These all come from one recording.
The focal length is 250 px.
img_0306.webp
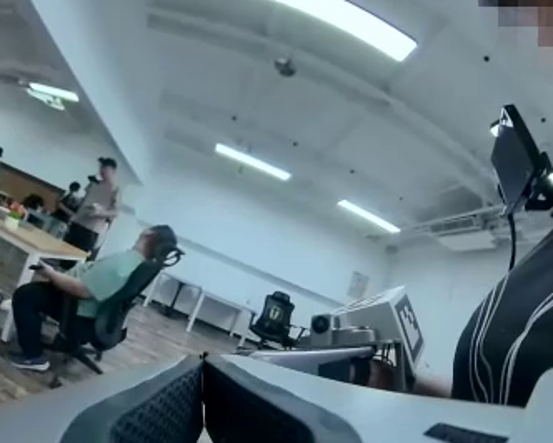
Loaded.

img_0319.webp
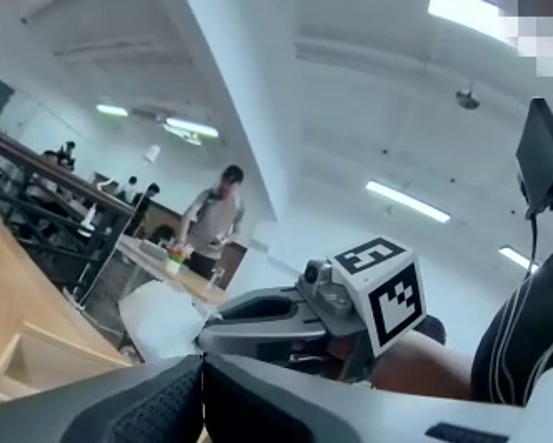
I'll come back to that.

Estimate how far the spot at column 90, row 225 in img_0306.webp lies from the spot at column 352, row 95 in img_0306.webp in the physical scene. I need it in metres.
3.51 metres
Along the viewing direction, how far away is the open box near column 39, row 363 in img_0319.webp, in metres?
0.17 metres
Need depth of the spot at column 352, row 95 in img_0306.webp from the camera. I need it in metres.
2.88 metres
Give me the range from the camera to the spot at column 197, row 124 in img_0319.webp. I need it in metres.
4.19 metres
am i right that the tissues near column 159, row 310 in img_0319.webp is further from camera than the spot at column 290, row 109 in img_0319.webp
no
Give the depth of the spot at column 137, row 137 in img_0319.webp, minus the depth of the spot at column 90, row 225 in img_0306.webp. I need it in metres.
2.79 metres
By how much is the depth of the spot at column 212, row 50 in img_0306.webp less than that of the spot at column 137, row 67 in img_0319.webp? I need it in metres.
1.11 metres
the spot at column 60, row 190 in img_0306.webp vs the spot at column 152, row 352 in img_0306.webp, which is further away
the spot at column 60, row 190 in img_0306.webp
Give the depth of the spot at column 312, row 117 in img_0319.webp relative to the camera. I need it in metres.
3.74 metres
